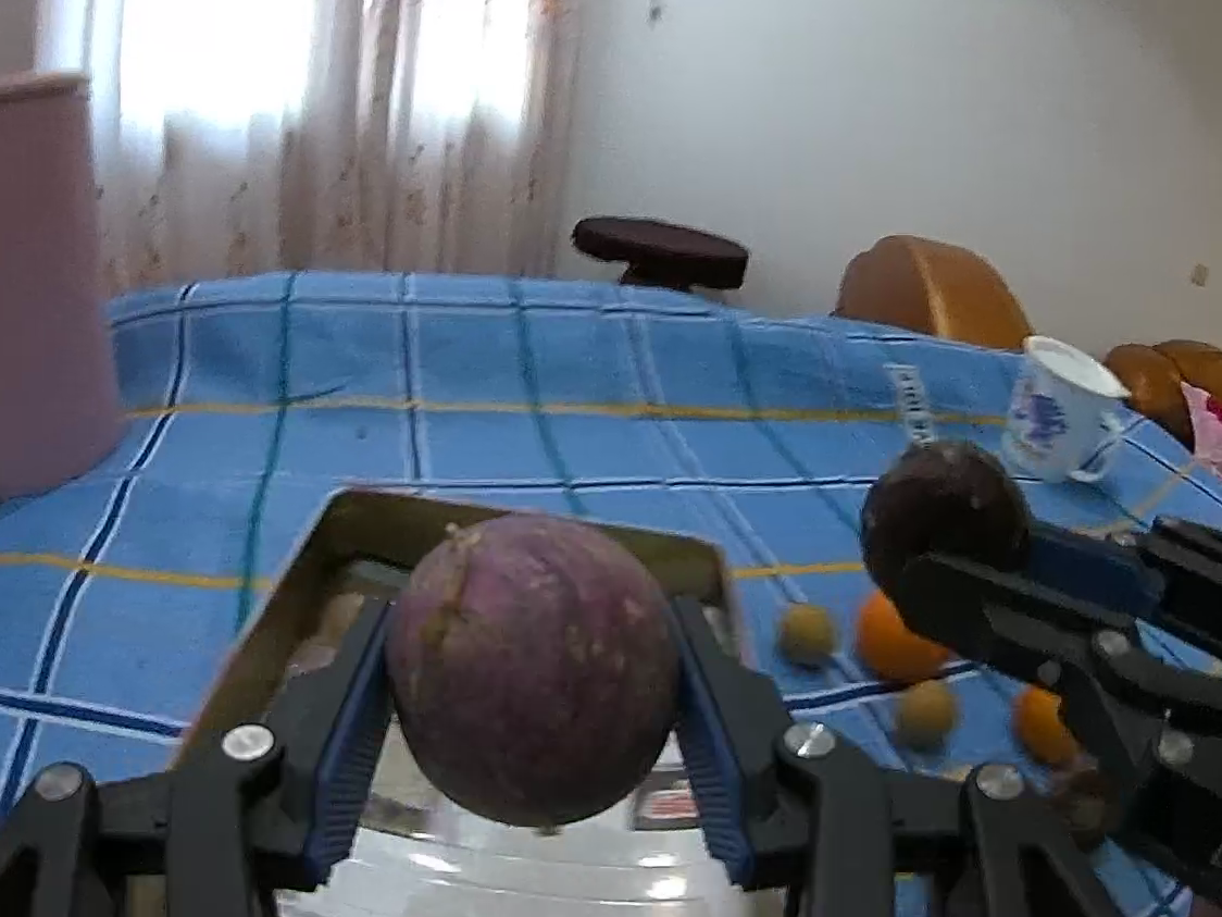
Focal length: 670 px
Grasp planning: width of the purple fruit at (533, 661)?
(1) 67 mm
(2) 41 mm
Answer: (2)
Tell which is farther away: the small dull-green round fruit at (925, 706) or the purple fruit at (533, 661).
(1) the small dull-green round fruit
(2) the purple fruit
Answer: (1)
